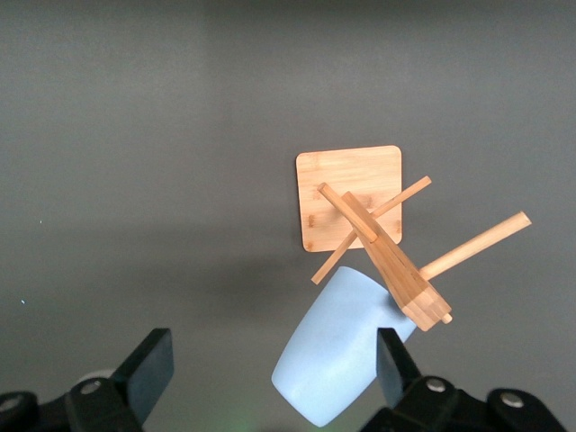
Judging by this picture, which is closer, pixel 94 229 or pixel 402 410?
pixel 402 410

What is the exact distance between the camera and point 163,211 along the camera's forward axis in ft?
1.843

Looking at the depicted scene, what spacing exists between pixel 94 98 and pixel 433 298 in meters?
0.536

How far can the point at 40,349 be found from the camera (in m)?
0.623

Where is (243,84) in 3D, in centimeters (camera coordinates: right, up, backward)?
(-7.0, 19.7, -51.5)

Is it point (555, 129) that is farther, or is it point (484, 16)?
point (555, 129)

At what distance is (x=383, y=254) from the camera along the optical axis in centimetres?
30.2

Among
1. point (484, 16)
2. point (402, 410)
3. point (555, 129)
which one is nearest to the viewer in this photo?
point (402, 410)

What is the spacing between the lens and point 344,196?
1.746 ft

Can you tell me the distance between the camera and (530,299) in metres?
0.609

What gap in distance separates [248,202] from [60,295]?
1.212 feet

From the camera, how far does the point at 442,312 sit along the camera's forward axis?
0.230m

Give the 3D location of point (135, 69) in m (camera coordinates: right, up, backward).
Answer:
(-0.228, 0.217, -0.508)

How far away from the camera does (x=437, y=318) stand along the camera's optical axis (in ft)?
0.759

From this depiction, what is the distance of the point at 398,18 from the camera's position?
0.495 meters

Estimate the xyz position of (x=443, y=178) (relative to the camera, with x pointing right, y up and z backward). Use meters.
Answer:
(0.243, 0.062, -0.553)

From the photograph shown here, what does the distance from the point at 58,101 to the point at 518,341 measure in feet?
2.858

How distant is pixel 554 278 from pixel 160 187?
0.685m

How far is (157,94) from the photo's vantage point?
51.7 centimetres

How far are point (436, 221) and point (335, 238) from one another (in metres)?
0.169

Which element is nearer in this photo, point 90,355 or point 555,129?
point 555,129

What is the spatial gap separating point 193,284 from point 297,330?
35.8cm

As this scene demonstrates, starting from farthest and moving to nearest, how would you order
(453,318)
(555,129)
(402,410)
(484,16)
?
(453,318)
(555,129)
(484,16)
(402,410)
